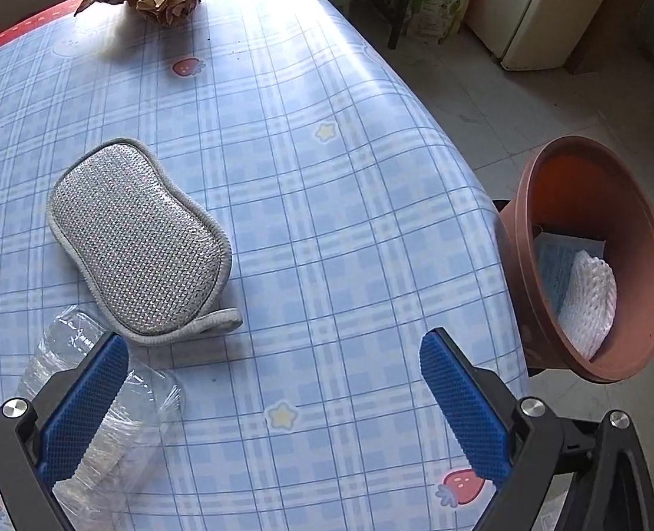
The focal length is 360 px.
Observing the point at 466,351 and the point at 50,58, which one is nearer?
the point at 466,351

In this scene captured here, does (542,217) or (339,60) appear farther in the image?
(542,217)

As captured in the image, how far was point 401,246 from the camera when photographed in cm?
21.7

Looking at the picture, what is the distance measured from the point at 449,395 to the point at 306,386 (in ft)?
0.416

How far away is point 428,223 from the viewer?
21.3 cm

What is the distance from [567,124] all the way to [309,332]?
1.630 meters

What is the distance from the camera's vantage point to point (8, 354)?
0.631 ft

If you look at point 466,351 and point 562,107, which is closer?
point 466,351

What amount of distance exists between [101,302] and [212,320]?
3.08 inches

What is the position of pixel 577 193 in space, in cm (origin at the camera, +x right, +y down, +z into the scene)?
(32.5, -7.9, 37.6)

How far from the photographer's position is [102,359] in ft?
0.284

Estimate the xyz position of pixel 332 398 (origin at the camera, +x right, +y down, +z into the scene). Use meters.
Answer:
(0.005, 0.079, 0.207)

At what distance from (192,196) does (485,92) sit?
1.396m

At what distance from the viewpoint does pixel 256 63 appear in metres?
0.275

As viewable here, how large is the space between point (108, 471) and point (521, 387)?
24.8 centimetres

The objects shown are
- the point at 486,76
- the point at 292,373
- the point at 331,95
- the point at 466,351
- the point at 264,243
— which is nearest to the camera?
the point at 466,351

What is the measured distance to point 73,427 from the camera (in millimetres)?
68

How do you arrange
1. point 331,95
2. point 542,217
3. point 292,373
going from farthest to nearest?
point 542,217, point 331,95, point 292,373

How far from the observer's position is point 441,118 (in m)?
1.177

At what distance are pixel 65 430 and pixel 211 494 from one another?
0.533ft

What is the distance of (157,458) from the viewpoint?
7.47 inches

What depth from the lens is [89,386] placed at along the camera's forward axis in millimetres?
79

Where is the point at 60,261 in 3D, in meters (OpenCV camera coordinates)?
(-0.195, 0.002, 0.217)
